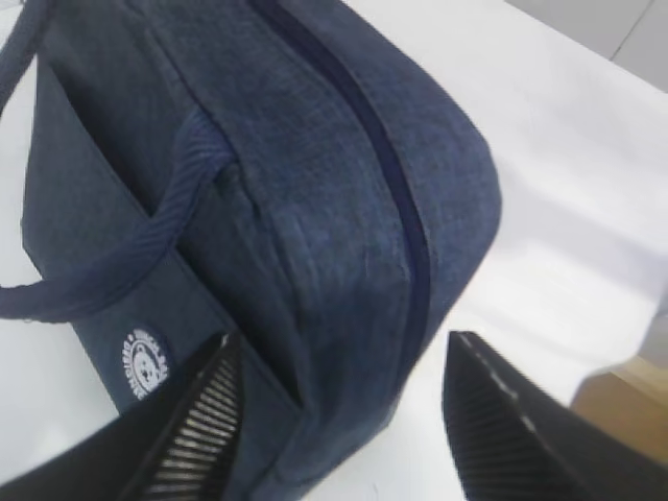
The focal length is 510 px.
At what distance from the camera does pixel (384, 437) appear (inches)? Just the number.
11.7
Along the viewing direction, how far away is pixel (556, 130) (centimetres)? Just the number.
50.7
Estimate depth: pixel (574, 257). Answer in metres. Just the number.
0.412
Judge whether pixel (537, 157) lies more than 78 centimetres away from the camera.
No
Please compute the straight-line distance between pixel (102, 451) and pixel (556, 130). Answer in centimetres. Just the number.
51.9
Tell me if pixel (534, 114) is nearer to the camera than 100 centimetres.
Yes
